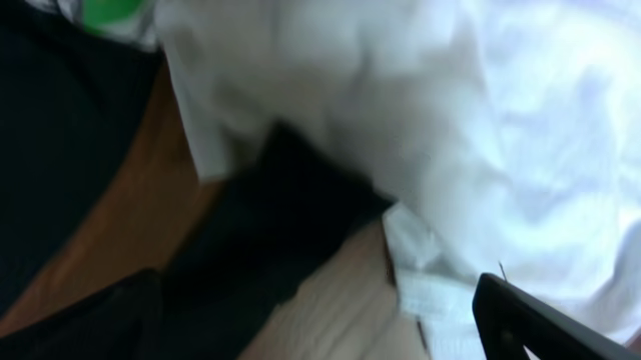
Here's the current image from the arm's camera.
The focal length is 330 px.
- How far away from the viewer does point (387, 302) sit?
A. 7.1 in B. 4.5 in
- A
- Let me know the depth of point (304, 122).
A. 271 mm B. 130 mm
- B
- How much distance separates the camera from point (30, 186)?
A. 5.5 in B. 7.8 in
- B
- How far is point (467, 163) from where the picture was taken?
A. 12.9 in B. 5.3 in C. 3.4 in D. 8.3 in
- B
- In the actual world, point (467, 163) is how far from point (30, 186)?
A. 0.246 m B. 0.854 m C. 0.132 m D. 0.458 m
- A
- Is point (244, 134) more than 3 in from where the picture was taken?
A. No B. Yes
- B
